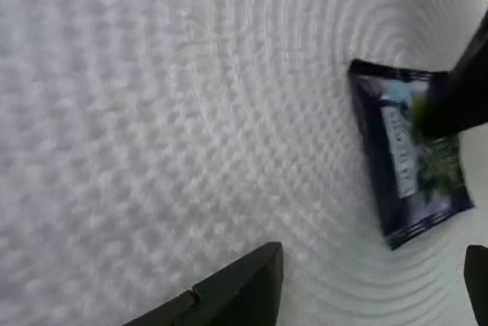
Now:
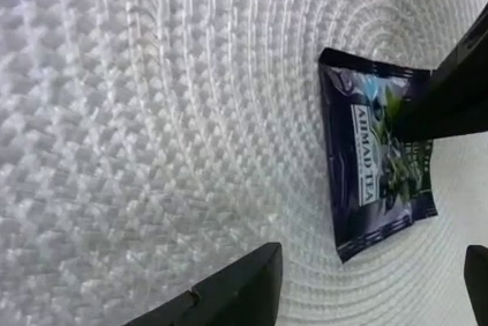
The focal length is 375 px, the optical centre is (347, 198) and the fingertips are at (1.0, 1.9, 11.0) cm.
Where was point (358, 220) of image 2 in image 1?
[403, 211]
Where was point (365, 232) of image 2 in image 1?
[409, 224]
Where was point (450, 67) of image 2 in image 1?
[465, 62]
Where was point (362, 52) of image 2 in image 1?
[385, 60]
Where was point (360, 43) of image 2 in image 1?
[382, 51]
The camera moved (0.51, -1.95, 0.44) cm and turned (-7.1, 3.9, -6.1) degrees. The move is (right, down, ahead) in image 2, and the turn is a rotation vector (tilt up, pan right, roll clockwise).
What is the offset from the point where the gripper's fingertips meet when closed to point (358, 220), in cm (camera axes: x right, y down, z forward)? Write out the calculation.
Same point in image 1: (403, 211)
Lens distortion: small
Corrected for the turn = (403, 211) rotated by (7.1, -3.9, 6.1) degrees = (378, 169)
Shift in y = 169 - 220 = -51 px
Pixels from centre = 169 - 198 = -29 px
Depth = (focal length * move down - pixels from centre * move ahead) / shift = (375 * (-1.95) - (-29) * 0.44) / (-51) = (-731.25 - (-12.76)) / (-51) = -718.49 / (-51) = 14.1 cm
Right of the camera = (x - centre x) * depth / focal length = (358 - 347) * 14.1 / 375 = 0.4 cm
Down from the camera = (y - centre y) * depth / focal length = (220 - 198) * 14.1 / 375 = 0.8 cm
Offset = (right, down, depth) - fingertips = (0.4, 0.8, 14.1) - (1.0, 1.9, 11.0) = (-0.6, -1.1, 3.1) cm
If I closed now, would that point be between the fingertips? no
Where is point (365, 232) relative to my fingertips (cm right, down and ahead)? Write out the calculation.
Same point in image 1: (409, 224)
Lens distortion: small
Corrected for the turn = (409, 224) rotated by (7.1, -3.9, 6.1) degrees = (382, 183)
Shift in y = 183 - 232 = -49 px
Pixels from centre = 183 - 198 = -15 px
Depth = (focal length * move down - pixels from centre * move ahead) / shift = (375 * (-1.95) - (-15) * 0.44) / (-49) = (-731.25 - (-6.6)) / (-49) = -724.65 / (-49) = 14.8 cm
Right of the camera = (x - centre x) * depth / focal length = (365 - 347) * 14.8 / 375 = 0.7 cm
Down from the camera = (y - centre y) * depth / focal length = (232 - 198) * 14.8 / 375 = 1.3 cm
Offset = (right, down, depth) - fingertips = (0.7, 1.3, 14.8) - (1.0, 1.9, 11.0) = (-0.3, -0.6, 3.8) cm
If I closed now, would that point be between the fingertips? no
